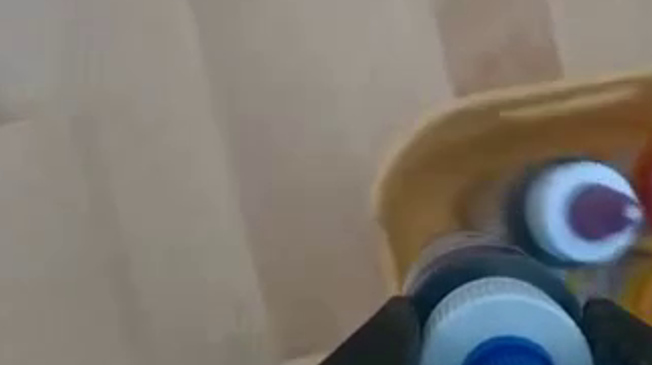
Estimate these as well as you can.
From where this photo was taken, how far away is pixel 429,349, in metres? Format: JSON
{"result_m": 0.088}

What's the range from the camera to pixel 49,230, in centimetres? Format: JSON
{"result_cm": 27.1}

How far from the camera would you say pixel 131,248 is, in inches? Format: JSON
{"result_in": 10.6}

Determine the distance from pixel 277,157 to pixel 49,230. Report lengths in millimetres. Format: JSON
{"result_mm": 90}

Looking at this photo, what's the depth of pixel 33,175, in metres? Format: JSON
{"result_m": 0.272}

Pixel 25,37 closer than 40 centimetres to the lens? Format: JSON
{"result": true}

